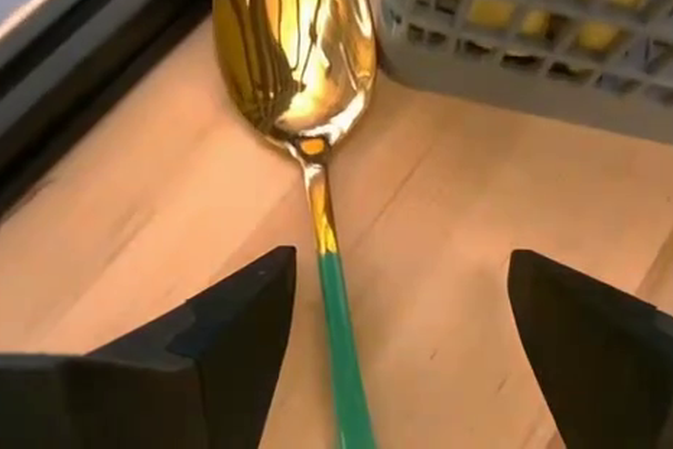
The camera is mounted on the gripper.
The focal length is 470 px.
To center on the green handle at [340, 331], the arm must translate left.
